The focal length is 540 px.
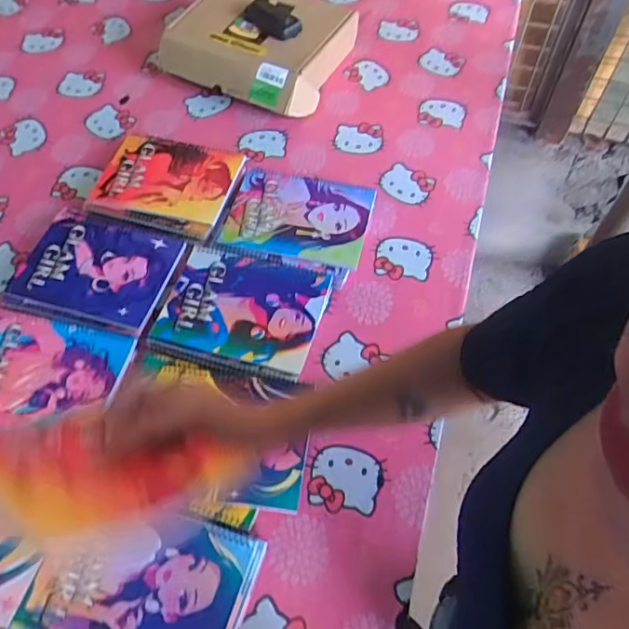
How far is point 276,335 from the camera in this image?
685 millimetres

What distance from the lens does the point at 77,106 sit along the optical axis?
97.0cm

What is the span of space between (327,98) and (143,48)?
386 mm

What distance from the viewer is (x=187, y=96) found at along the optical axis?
972 mm

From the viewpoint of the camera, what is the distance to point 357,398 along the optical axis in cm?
48.7

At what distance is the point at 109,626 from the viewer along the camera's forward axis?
1.671ft

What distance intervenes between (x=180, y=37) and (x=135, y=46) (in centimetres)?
16.0

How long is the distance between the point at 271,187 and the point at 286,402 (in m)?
0.452

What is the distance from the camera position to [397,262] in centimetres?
77.7

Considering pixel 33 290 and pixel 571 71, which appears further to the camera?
pixel 571 71

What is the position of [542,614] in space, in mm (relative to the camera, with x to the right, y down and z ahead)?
(110, 145, 263)

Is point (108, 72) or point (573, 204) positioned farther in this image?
point (573, 204)

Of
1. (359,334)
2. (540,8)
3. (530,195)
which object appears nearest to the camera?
(359,334)

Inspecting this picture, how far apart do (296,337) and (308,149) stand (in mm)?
368

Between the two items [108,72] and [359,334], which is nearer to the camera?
[359,334]

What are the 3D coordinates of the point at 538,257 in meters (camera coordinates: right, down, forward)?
(0.774, -0.198, 1.883)

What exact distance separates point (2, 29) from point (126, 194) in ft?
2.002

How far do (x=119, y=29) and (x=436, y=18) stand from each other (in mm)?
655

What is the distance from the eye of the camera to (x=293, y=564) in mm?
569

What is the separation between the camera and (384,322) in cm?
72.4

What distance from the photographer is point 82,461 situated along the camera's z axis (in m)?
0.378

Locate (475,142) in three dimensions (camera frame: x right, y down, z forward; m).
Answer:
(0.271, -0.290, 0.919)

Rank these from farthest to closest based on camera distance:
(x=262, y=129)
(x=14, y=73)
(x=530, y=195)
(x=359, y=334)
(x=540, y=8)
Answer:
(x=530, y=195)
(x=540, y=8)
(x=14, y=73)
(x=262, y=129)
(x=359, y=334)
